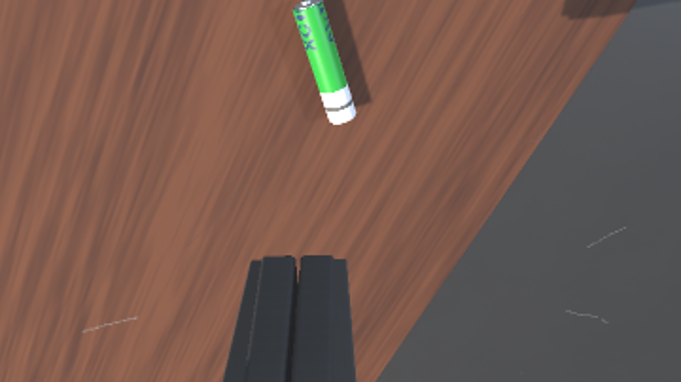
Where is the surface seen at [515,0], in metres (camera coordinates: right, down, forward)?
(0.063, -0.069, 0.202)

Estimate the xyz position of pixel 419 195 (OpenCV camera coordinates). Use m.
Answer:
(0.033, 0.002, 0.239)

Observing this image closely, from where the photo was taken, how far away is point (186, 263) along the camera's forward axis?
24.3cm

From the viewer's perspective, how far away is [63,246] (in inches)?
9.11

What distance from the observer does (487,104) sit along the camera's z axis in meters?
0.221

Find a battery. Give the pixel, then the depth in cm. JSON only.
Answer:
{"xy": [324, 59], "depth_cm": 19.4}

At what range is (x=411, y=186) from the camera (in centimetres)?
23.6

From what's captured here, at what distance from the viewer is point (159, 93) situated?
204 mm

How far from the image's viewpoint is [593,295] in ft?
0.933

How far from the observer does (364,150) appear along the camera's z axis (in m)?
0.225

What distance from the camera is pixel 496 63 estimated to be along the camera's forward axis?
213mm
